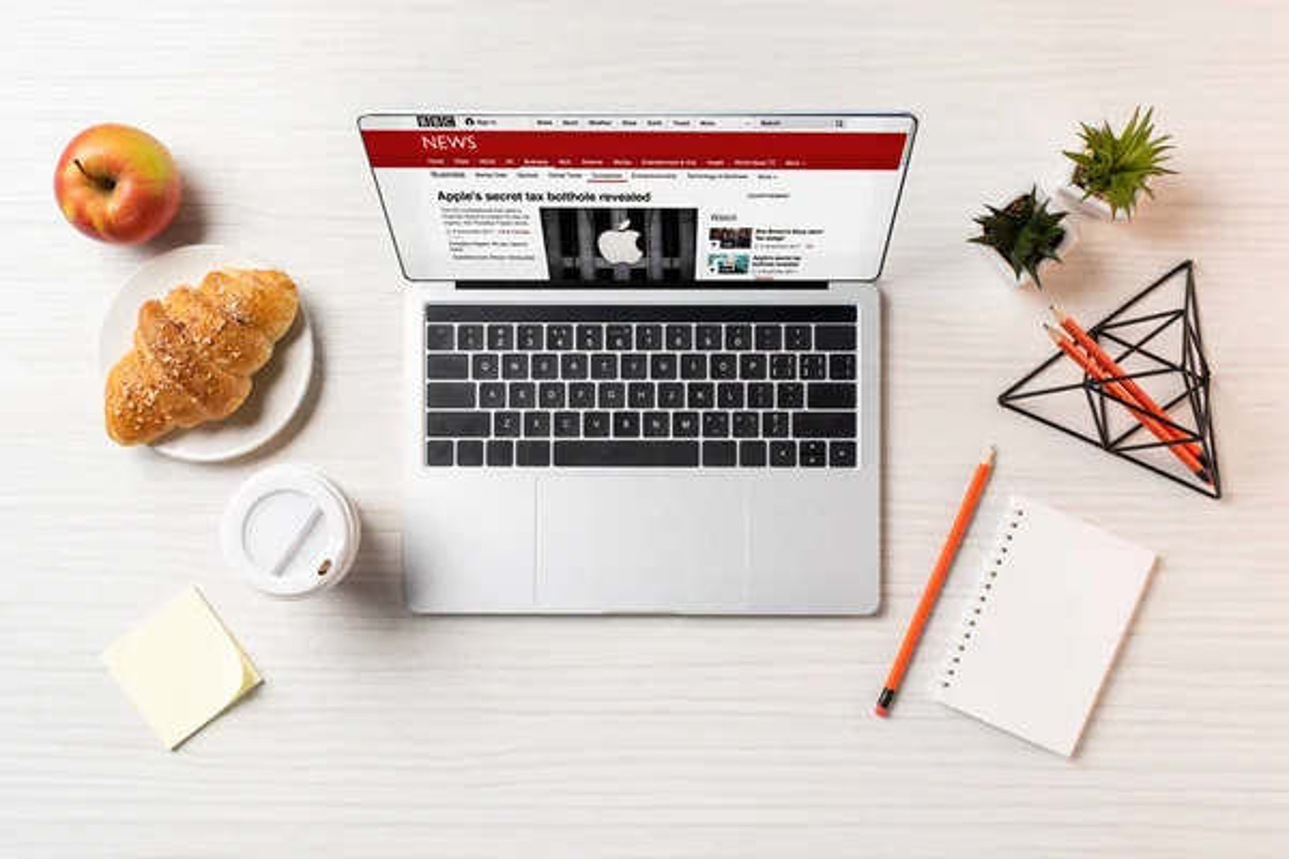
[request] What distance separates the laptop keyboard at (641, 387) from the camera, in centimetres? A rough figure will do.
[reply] Roughly 107 cm from the viewpoint.
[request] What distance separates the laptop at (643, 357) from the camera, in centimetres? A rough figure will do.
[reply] Roughly 107 cm from the viewpoint.
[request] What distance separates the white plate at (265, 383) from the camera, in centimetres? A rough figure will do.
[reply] Roughly 108 cm from the viewpoint.
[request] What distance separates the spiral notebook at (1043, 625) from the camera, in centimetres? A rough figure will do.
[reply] Roughly 106 cm from the viewpoint.
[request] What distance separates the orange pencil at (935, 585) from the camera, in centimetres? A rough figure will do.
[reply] Roughly 107 cm from the viewpoint.
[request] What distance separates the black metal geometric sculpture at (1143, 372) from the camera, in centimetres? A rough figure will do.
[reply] Roughly 107 cm from the viewpoint.
